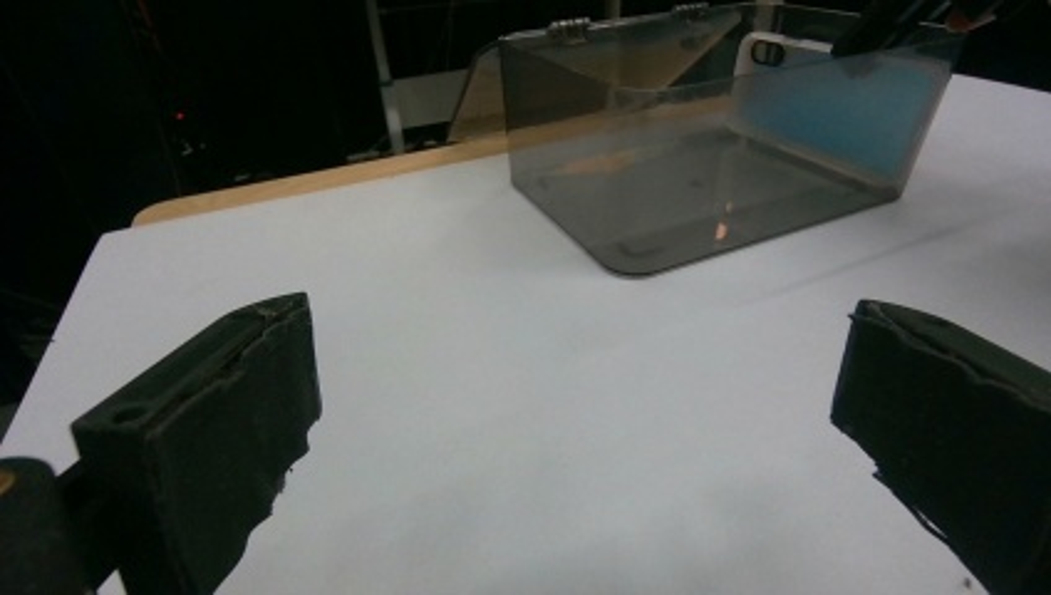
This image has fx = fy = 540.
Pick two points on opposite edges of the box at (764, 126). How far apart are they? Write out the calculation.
Real span ~ 25.6 cm
Edge pixels: (512, 159), (935, 105)
Apparent span = sqrt((935 - 512)**2 + (159 - 105)**2) = 426 px
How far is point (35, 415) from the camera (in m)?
0.23
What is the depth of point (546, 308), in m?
0.27
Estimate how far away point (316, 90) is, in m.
1.54
